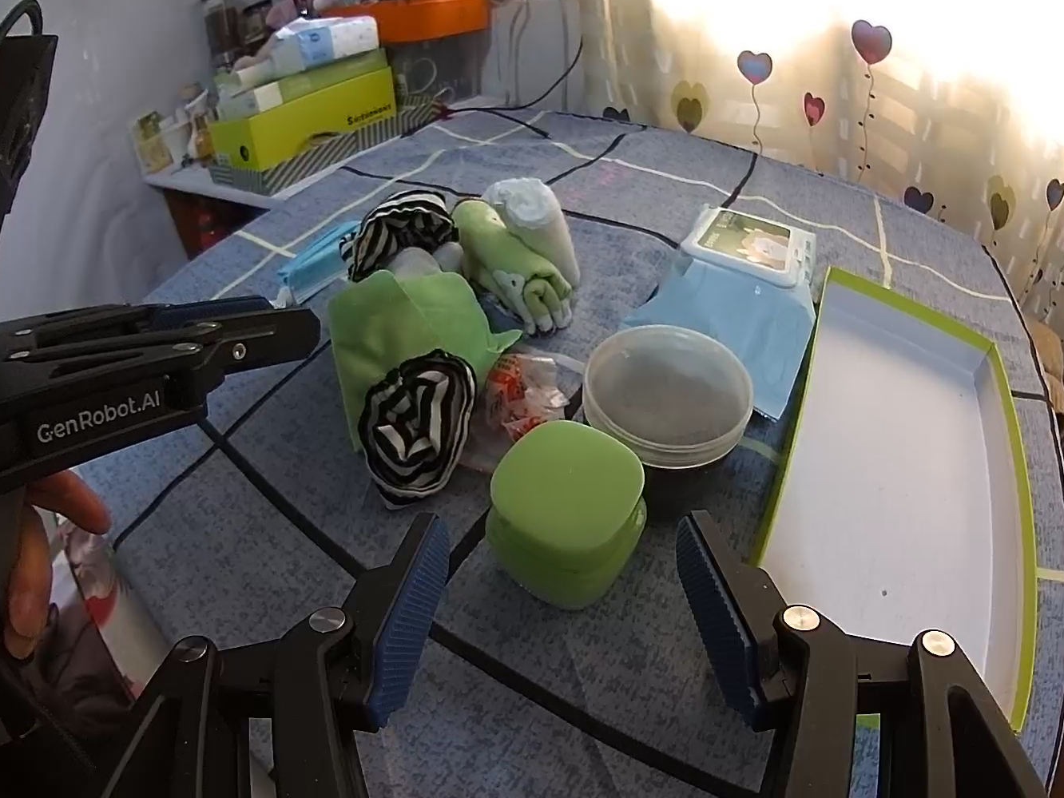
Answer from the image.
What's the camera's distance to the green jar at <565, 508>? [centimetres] about 15.5cm
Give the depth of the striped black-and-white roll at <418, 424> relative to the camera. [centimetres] about 21.7cm
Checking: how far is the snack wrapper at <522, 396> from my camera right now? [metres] about 0.228m
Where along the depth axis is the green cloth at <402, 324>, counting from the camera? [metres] about 0.237m
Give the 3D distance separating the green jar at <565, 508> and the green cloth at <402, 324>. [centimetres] about 13.6cm
